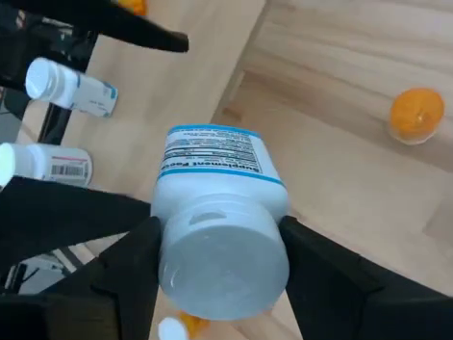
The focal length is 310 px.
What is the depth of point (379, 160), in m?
0.341
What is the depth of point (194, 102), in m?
0.302
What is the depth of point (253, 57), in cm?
42.6
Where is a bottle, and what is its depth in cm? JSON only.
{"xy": [218, 231], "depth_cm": 8.0}
